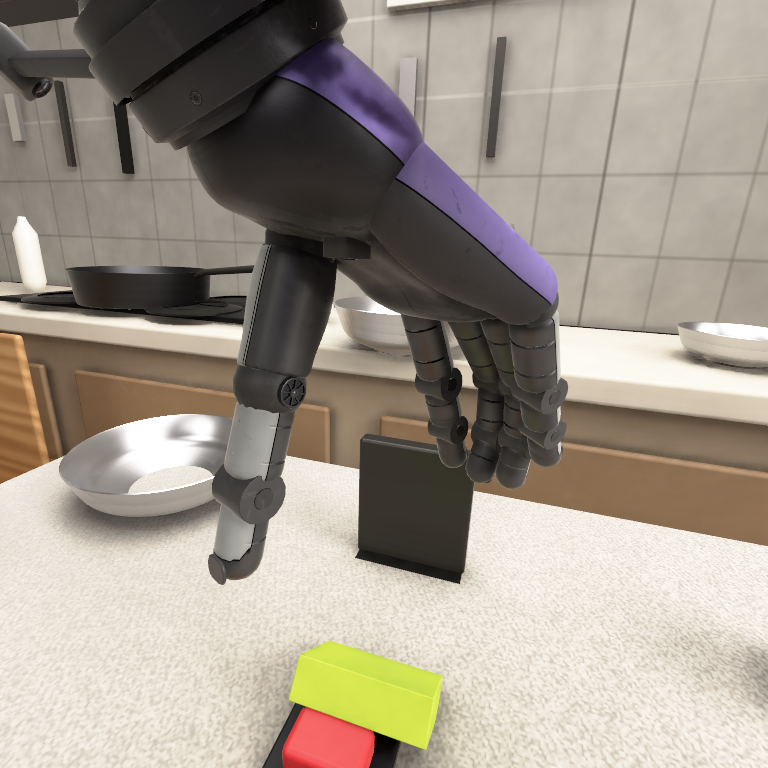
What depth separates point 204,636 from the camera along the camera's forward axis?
46.7 centimetres

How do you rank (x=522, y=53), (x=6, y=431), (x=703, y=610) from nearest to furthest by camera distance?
(x=703, y=610) → (x=6, y=431) → (x=522, y=53)

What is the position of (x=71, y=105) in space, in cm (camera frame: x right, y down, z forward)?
(-123.4, -110.0, 170.6)

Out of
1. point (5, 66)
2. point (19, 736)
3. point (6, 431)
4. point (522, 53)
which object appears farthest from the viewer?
point (522, 53)

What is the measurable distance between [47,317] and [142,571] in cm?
100.7

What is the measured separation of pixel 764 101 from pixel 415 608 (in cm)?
147.4

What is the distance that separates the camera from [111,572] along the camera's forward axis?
0.552 meters

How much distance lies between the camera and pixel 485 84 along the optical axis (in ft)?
4.162

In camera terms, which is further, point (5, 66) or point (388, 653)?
point (388, 653)

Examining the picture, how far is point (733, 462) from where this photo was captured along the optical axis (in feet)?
2.732

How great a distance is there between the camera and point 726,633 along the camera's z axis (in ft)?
1.624

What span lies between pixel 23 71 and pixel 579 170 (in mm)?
1371

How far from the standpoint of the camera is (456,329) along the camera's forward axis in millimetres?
299

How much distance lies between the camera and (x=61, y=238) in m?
1.907

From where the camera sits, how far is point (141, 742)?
0.367 metres

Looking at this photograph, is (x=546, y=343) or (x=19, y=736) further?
(x=19, y=736)

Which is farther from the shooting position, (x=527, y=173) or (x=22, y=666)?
(x=527, y=173)

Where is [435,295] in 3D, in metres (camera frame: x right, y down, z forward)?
(0.028, -0.048, 0.232)

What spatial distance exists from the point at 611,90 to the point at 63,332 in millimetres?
1655

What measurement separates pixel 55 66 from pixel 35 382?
1.483 meters

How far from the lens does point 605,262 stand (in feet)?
4.273

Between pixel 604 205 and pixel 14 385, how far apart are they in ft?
5.404

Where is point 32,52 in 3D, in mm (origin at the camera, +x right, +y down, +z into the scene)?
(-166, -156, 203)
